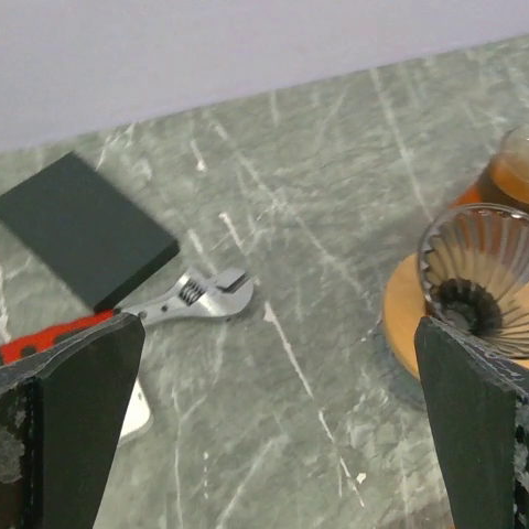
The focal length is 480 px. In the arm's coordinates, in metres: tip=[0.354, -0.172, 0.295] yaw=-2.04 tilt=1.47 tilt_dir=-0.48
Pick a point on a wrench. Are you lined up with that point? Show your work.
Wrench: at (205, 298)
Going straight down, the gripper lands at: (249, 477)
Offset right in the image: about -0.051 m
Offset up in the image: about 0.149 m
Image right, in the arm's axes = (cos(yaw), sin(yaw)) = (cos(-2.04), sin(-2.04)) = (-0.452, -0.892)
Image up, in the arm's axes = (-sin(yaw), cos(yaw)) = (0.892, -0.452)
Move = offset right * image right + offset up * image up = -0.051 * (-0.452, -0.892) + 0.149 * (0.892, -0.452) = (0.156, -0.022) m
New position = tip + move = (0.354, -0.172) + (0.156, -0.022) = (0.510, -0.194) m
Length of the move = sqrt(0.156^2 + (-0.022)^2) = 0.158 m
Lined up (within 0.02 m)? 0.158 >= 0.02, so no
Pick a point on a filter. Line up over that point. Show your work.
Filter: at (487, 247)
Going straight down, the gripper lands at: (249, 477)
Offset right in the image: about 0.162 m
Offset up in the image: about 0.139 m
Image right, in the arm's axes = (cos(yaw), sin(yaw)) = (cos(-2.04), sin(-2.04)) = (-0.452, -0.892)
Image up, in the arm's axes = (-sin(yaw), cos(yaw)) = (0.892, -0.452)
Move = offset right * image right + offset up * image up = 0.162 * (-0.452, -0.892) + 0.139 * (0.892, -0.452) = (0.051, -0.207) m
New position = tip + move = (0.354, -0.172) + (0.051, -0.207) = (0.405, -0.379) m
Length of the move = sqrt(0.051^2 + (-0.207)^2) = 0.213 m
Lined up already (within 0.02 m)? 0.213 >= 0.02, so no
